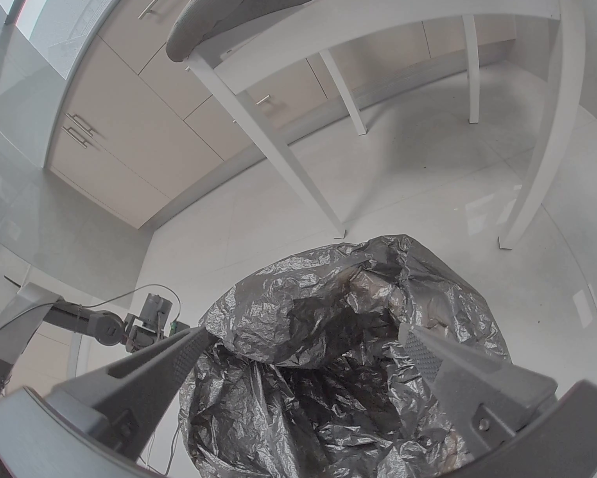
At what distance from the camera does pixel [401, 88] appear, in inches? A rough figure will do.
Approximately 22 inches.
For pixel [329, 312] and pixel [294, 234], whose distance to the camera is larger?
The more distant is pixel [294, 234].
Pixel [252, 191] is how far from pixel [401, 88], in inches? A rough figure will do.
Somewhere around 27 inches.
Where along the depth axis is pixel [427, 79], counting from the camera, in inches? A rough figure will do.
Looks like 20 inches.
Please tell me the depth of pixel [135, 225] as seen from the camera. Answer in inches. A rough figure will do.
Depth: 39 inches.
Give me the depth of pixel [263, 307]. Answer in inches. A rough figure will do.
The camera is 6 inches from pixel [263, 307].
